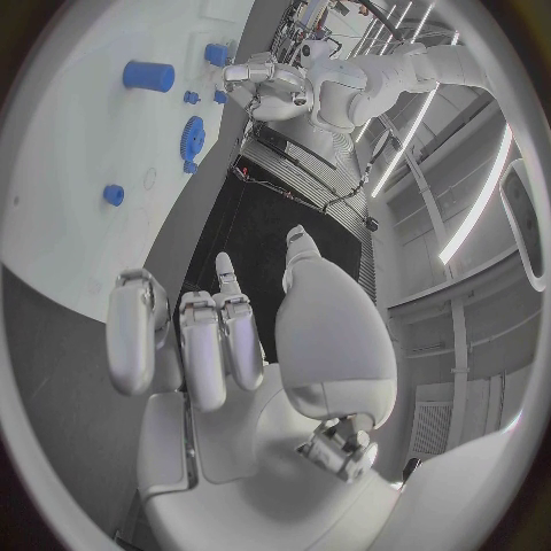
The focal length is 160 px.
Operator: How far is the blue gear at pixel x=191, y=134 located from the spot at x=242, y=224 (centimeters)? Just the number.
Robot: 77.7
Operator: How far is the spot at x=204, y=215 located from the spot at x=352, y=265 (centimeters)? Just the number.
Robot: 129.6
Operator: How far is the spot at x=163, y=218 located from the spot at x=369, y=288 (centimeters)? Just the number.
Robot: 193.5
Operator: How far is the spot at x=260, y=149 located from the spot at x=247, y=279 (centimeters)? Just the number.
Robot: 95.4
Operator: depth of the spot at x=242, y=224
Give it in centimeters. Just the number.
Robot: 94.7
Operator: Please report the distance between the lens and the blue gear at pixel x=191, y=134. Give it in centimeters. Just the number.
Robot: 17.7
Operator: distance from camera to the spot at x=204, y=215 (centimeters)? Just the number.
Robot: 52.3
